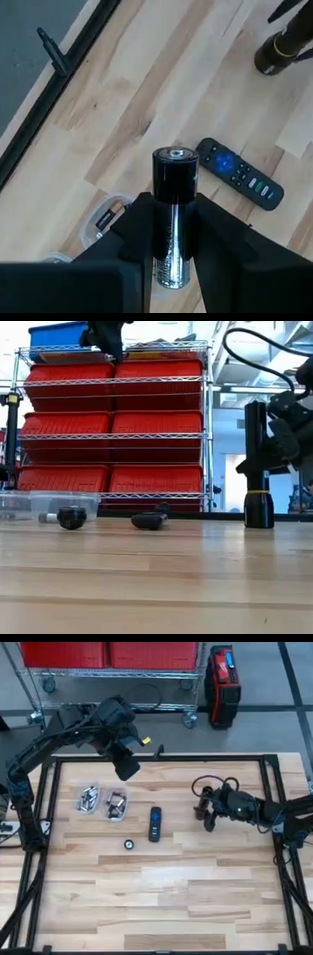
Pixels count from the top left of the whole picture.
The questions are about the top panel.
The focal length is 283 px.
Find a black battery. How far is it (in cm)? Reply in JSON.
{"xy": [174, 209], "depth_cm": 8.8}
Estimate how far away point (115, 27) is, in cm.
43.9
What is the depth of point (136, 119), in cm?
43.0
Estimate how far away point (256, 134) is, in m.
0.422
